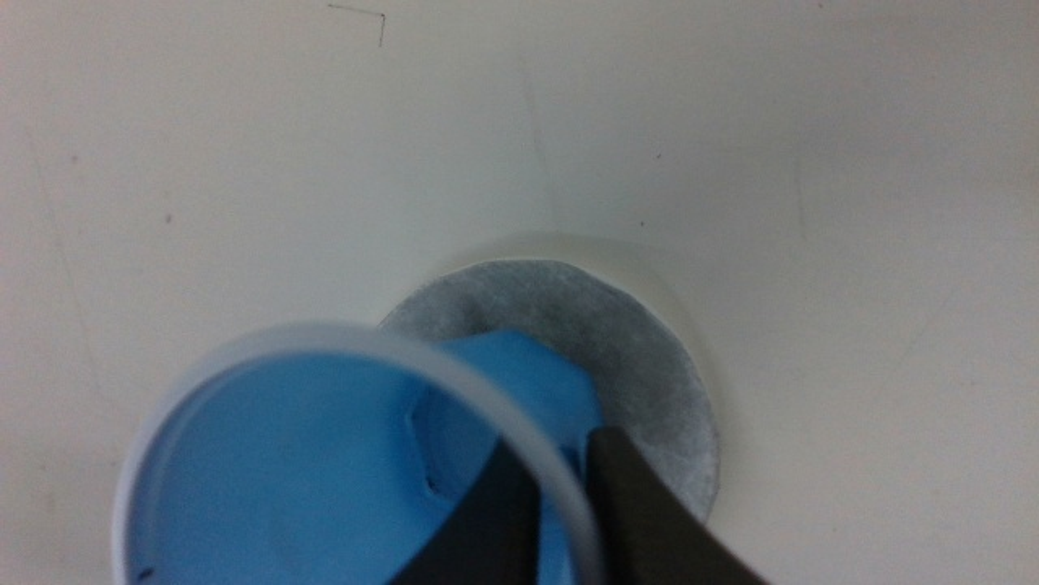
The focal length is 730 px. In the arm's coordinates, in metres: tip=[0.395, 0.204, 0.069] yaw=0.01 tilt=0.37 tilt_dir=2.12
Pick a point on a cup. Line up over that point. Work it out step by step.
Cup: pixel (351, 472)
Spot straight below the gripper: (560, 486)
Error right in the picture ≈ -0.050 m
Error up in the picture ≈ -0.009 m
Picture right, in the arm's axes = (cos(yaw), sin(yaw)) = (cos(0.01), sin(0.01)) = (1.000, 0.010)
Picture up, in the arm's axes = (-sin(yaw), cos(yaw)) = (-0.010, 1.000)
Move = error right × picture right + error up × picture up = -0.050 × (1.000, 0.010) + (-0.009) × (-0.010, 1.000) = (-0.050, -0.009) m
Goal = tip + move = (0.395, 0.204) + (-0.050, -0.009) = (0.345, 0.195) m
Distance to move = √((-0.050)² + (-0.009)²) = 0.051 m
Lined up already (within 0.02 m)? 0.051 ≥ 0.02, so no
